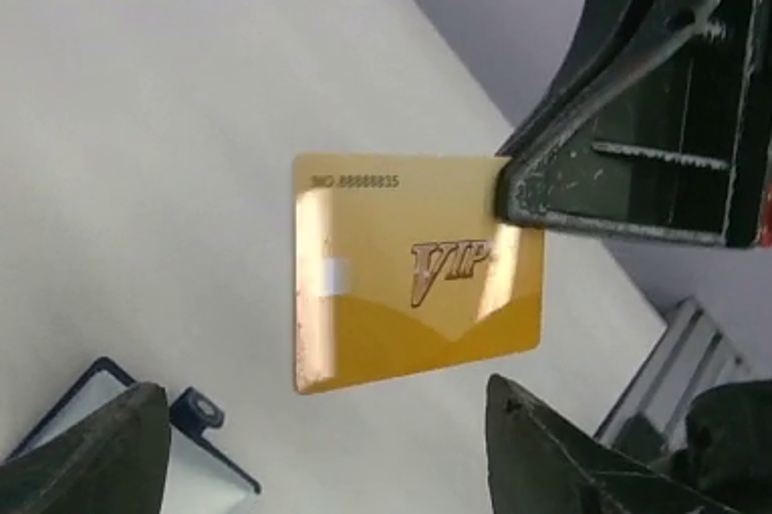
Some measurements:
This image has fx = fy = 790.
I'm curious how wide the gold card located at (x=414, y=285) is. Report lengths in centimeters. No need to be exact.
About 5 centimeters, judging by the image.
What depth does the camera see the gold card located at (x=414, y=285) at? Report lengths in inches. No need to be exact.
Roughly 8 inches from the viewpoint.
